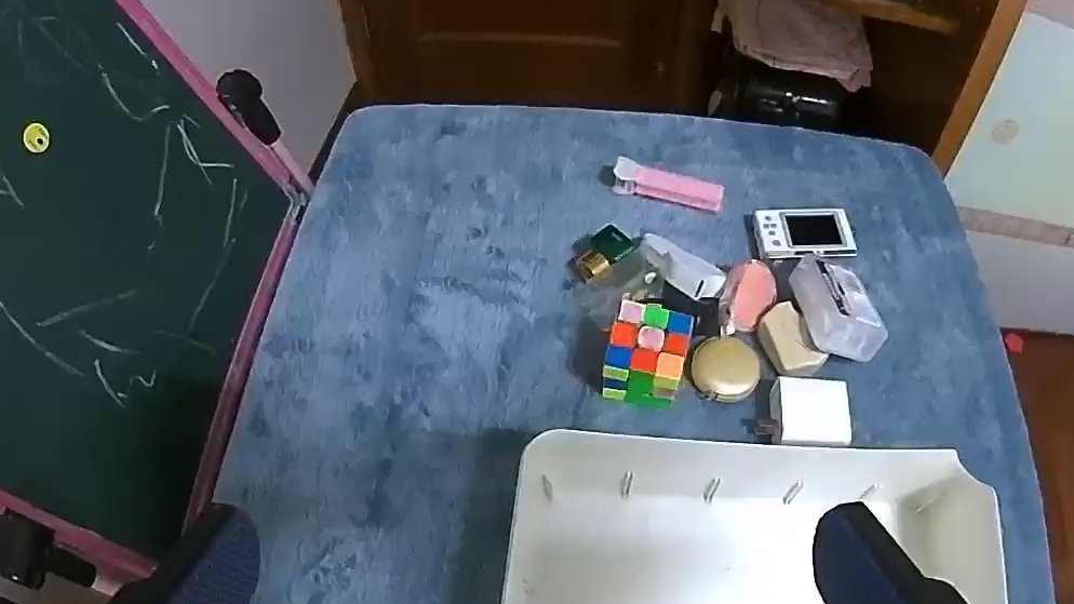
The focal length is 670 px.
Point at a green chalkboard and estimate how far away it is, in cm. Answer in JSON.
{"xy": [80, 302], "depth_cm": 49.5}
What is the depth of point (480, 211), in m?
0.59
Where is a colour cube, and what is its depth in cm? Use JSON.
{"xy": [649, 335], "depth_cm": 45.6}
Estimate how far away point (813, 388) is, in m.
0.45
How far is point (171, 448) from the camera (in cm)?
57.4
